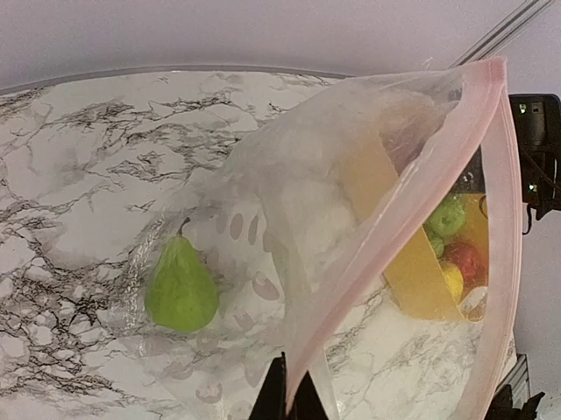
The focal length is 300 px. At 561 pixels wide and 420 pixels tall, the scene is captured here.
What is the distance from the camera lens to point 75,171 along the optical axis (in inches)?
11.59

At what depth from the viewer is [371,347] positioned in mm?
370

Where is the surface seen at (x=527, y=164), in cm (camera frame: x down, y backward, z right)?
(-5.5, -24.0, 25.7)

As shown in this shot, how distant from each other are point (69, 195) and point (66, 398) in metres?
0.23

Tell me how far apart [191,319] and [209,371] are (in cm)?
6.9

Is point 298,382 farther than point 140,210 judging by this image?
No

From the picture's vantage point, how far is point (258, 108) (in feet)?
1.40

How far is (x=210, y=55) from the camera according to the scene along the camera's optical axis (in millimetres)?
417

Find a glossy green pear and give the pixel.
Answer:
(181, 285)

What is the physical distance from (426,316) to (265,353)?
0.734ft

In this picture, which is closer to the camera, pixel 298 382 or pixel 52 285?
pixel 298 382

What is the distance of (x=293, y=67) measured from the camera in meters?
0.50

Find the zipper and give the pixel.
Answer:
(394, 232)

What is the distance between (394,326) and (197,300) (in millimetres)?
284

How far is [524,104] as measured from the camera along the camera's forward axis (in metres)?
0.22

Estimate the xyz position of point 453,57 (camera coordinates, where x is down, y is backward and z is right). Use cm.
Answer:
(-37.5, -55.3, 39.6)

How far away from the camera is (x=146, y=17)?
1.008 ft

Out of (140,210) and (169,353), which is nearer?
(169,353)

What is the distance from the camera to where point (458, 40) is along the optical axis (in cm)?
49.7
